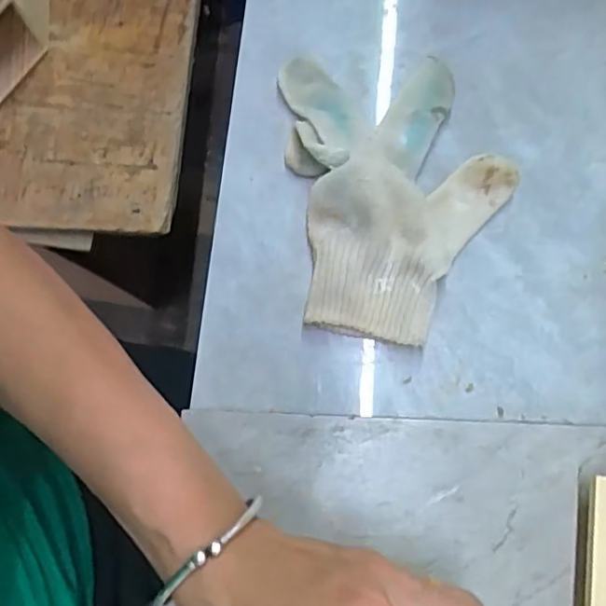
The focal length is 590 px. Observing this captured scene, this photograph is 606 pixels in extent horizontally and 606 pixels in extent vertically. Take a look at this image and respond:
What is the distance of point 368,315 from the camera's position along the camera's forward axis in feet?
1.04

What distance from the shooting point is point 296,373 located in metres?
0.32

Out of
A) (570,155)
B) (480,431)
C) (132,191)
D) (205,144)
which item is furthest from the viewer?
(205,144)

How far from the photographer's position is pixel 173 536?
0.743 feet

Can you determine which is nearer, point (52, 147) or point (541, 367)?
point (541, 367)

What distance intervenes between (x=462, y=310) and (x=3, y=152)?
0.53 meters

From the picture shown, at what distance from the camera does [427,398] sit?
1.041ft

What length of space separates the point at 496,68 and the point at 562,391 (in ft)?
0.63

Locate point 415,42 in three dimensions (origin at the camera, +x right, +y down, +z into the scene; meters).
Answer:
(0.068, -0.157, 0.355)

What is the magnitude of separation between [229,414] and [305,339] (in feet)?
0.19

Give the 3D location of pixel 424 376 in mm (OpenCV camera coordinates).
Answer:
(66, 40, 319)

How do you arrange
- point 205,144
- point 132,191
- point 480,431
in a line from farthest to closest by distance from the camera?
point 205,144 → point 132,191 → point 480,431

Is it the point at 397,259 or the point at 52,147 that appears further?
the point at 52,147

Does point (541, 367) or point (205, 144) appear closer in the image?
point (541, 367)

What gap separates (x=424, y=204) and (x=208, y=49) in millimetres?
1021

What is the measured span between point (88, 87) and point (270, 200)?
1.293 feet

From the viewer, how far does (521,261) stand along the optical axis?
327 mm

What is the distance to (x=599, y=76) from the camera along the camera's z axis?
0.35m

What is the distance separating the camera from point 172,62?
64.1cm

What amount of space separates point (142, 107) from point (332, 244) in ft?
1.29

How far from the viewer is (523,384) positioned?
0.32m

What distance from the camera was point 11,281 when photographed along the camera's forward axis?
25.6 cm

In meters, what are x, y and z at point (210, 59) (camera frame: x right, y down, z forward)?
(-0.187, -0.492, 1.190)
